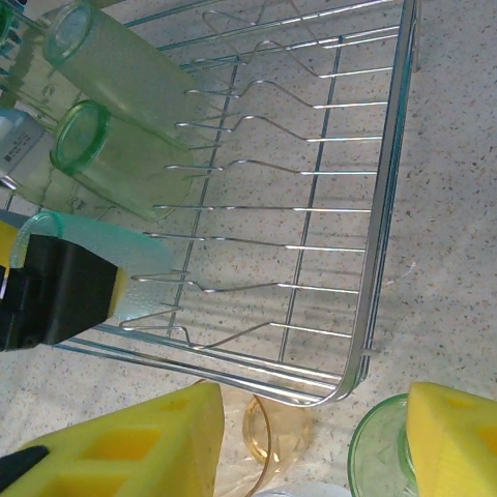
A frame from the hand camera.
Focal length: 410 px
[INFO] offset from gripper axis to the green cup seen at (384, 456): Right 0.036 metres; down 0.104 metres
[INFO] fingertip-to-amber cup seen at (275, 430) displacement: Left 0.026 metres; down 0.181 metres; forward 0.144 metres
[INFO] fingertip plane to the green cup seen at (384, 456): 0.065 metres
